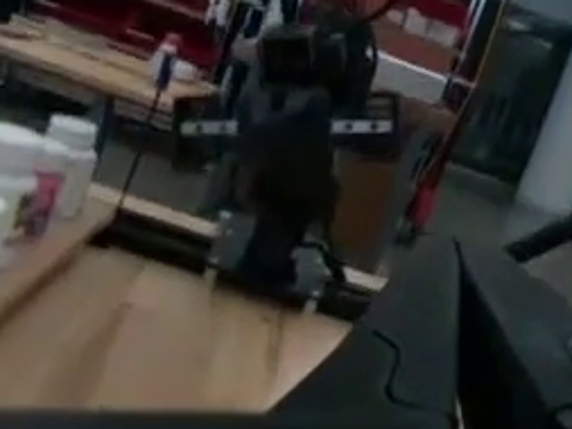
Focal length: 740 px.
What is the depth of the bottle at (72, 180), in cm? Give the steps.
Real span ≈ 8.9 cm
Endpoints: (72, 118), (72, 217)
Apparent span = 217 − 118 = 99 px
Depth = focal length × real span ÷ apparent span = 740 × 8.9 ÷ 99 = 66.5 cm
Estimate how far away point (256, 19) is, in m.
2.594
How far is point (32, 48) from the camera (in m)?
2.256
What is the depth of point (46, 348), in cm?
51.9
